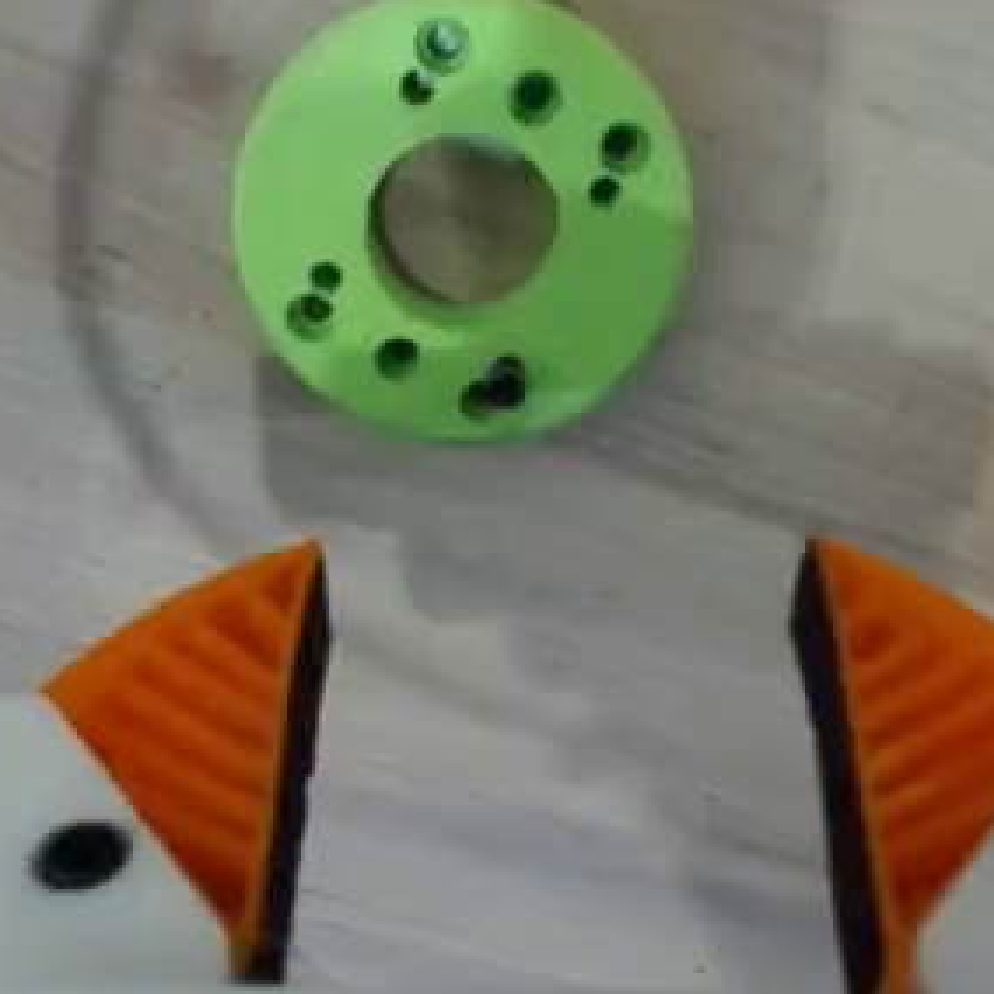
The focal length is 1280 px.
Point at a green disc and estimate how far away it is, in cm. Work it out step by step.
Location: (467, 61)
Opposite edges: (236, 213), (691, 213)
Size in pixels = 691 - 236 = 455 px
Actual size ≈ 8.6 cm
Depth = focal length · actual size / size in pixels = 1280 · 8.6 / 455 = 24.2 cm
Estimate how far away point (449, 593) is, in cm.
30.0
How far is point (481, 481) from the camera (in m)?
0.288
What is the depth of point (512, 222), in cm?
26.2
